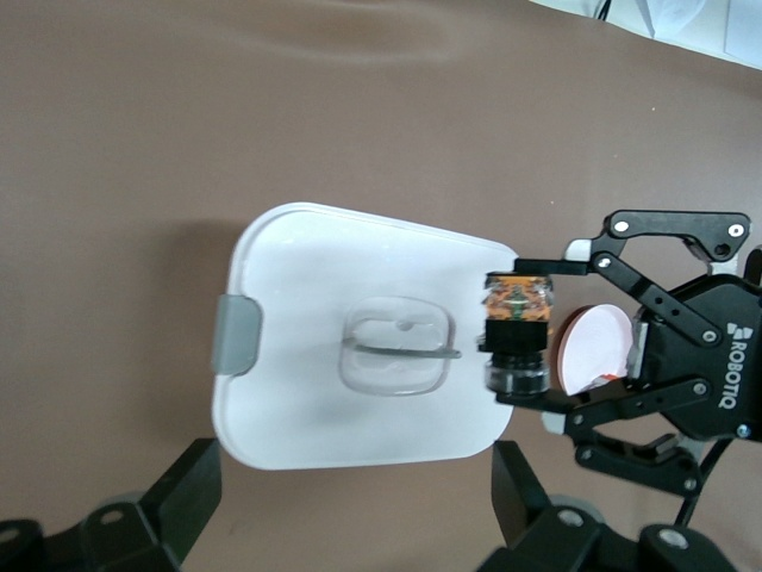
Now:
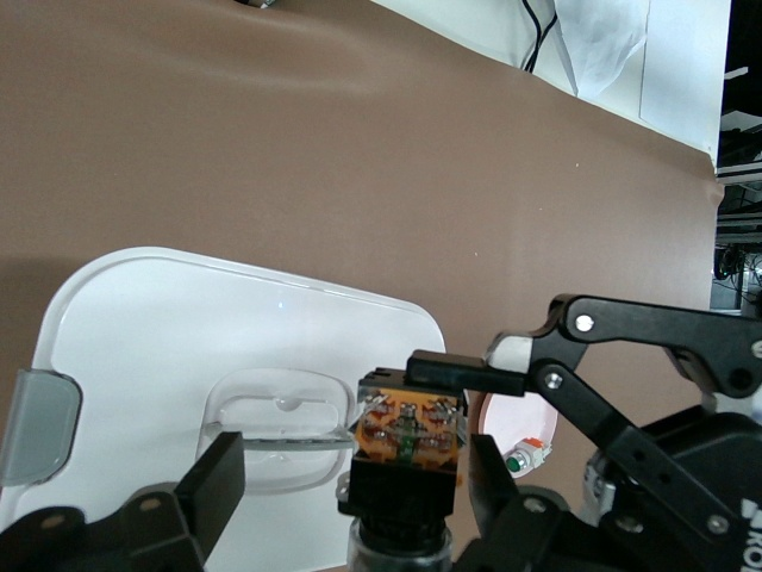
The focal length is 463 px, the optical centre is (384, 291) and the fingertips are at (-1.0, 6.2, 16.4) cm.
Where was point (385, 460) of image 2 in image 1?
[505, 318]
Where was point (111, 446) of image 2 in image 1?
[283, 351]
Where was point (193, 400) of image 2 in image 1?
[335, 320]
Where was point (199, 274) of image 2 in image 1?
[335, 222]
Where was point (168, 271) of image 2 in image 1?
[313, 220]
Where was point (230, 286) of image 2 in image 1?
[358, 231]
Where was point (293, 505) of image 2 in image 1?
[408, 407]
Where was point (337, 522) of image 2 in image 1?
[442, 423]
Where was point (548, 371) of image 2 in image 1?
[601, 257]
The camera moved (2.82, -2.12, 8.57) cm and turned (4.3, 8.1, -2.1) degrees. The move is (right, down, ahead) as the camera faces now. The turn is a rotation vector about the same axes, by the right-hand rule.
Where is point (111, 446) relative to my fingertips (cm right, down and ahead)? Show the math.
In image 1: (283, 351)
Lens distortion: small
With the camera's turn undone = (283, 351) rotated by (-4.3, -8.1, 2.1) degrees = (207, 385)
Shift in x = 207 − 111 = 96 px
Pixels from centre = 207 − 384 = -177 px
Depth = (focal length × move right − pixels from centre × move ahead) ÷ shift = (463 × 2.82 − (-177) × 8.57) ÷ 96 = (1305.66 − (-1516.89)) ÷ 96 = 2822.55 ÷ 96 = 29.4 cm
Right of the camera ≈ -17.5 cm
Down from the camera ≈ 10.0 cm
From the fingertips = (right, down, depth) − fingertips = (-17.5, 10.0, 29.4) − (-1.0, 6.2, 16.4) = (-16.5, 3.8, 13.0) cm
Between the fingers? no
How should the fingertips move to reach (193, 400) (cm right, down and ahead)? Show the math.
In image 1: (335, 320)
Lens distortion: small
With the camera's turn undone = (335, 320) rotated by (-4.3, -8.1, 2.1) degrees = (265, 353)
Shift in x = 265 − 193 = 72 px
Pixels from centre = 265 − 384 = -119 px
Depth = (focal length × move right − pixels from centre × move ahead) ÷ shift = (463 × 2.82 − (-119) × 8.57) ÷ 72 = (1305.66 − (-1019.83)) ÷ 72 = 2325.49 ÷ 72 = 32.3 cm
Right of the camera ≈ -13.5 cm
Down from the camera ≈ 7.7 cm
From the fingertips = (right, down, depth) − fingertips = (-13.5, 7.7, 32.3) − (-1.0, 6.2, 16.4) = (-12.5, 1.5, 15.9) cm
Between the fingers? no
